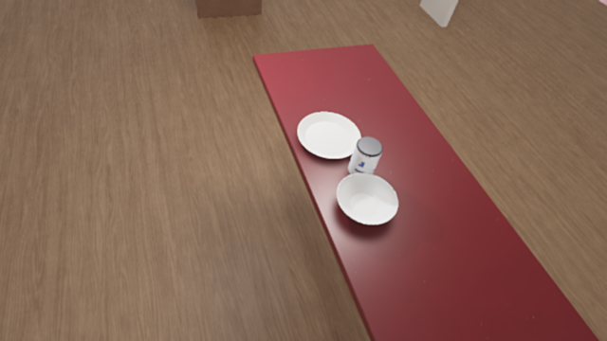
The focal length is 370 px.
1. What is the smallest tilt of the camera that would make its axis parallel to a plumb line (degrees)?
40
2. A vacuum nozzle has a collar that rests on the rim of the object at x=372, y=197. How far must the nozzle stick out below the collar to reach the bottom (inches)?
1.5
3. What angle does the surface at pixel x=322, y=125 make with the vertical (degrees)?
87
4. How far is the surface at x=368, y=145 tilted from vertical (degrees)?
90
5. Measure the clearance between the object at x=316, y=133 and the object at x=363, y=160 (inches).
0.6
